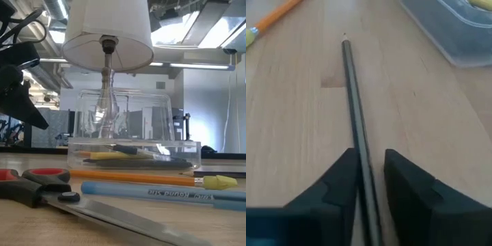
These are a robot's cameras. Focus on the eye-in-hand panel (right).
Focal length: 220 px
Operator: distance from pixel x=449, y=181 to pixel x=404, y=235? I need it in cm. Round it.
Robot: 3cm
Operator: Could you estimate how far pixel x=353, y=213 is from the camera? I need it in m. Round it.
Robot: 0.06m
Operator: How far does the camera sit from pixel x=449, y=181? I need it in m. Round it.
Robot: 0.09m
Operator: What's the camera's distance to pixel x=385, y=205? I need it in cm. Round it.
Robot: 9cm
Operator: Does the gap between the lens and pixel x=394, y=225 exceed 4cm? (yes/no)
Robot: yes
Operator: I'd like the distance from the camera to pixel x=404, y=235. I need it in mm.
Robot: 77mm
